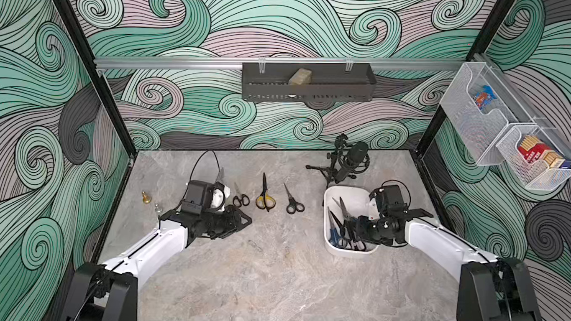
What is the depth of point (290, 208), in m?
1.062
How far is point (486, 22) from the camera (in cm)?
87.6
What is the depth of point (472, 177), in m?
0.985
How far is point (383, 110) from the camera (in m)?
1.132
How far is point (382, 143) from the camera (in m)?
1.262
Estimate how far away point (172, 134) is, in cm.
120.3
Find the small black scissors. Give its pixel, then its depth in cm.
(239, 199), 108.7 cm
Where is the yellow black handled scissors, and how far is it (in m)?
(265, 199), 1.070 m
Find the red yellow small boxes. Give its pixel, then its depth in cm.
(533, 149), 67.5 cm
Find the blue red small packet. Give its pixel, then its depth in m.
(482, 98), 0.859 m
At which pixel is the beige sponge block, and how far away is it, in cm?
(301, 76), 93.6 cm
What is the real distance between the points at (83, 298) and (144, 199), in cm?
65.3
